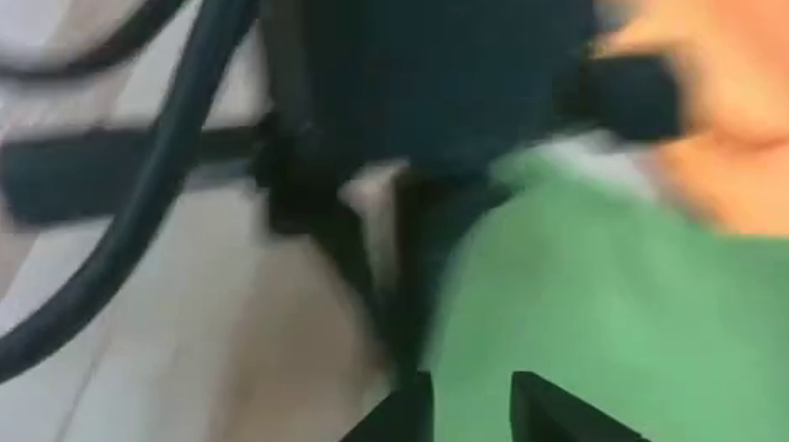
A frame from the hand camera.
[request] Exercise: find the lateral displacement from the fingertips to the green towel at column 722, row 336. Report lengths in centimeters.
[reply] Right by 11.6 centimeters.
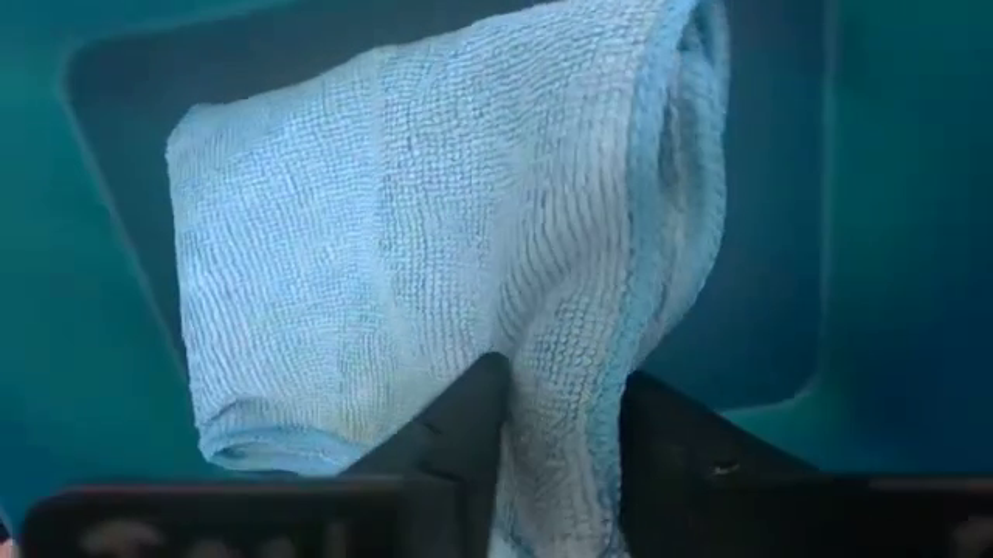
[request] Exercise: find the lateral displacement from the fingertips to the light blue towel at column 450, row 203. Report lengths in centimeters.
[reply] Left by 2.2 centimeters.
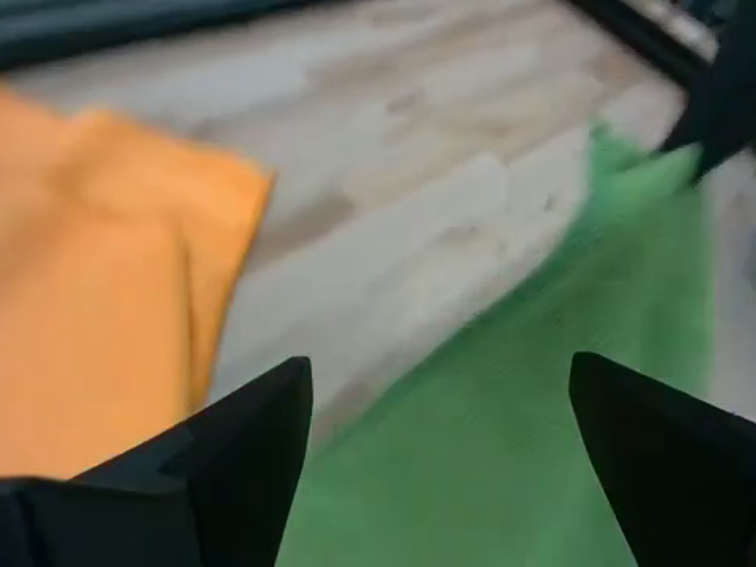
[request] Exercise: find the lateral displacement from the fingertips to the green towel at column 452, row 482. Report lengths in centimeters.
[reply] Right by 2.2 centimeters.
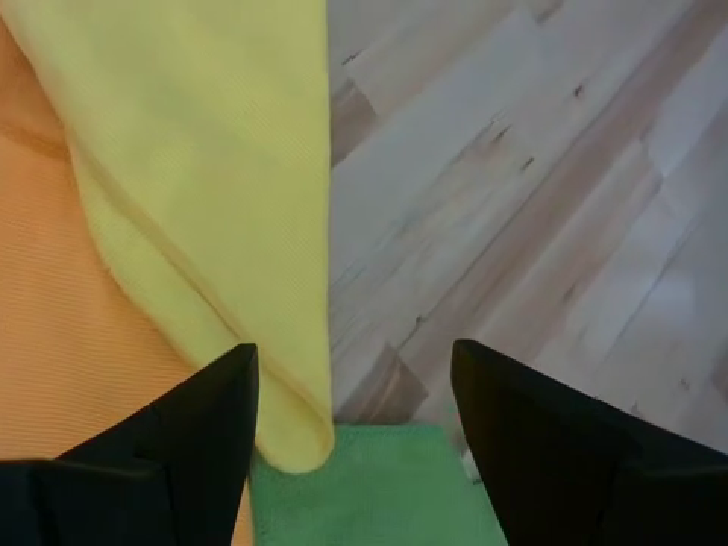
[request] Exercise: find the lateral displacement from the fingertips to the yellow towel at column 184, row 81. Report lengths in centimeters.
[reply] Left by 6.8 centimeters.
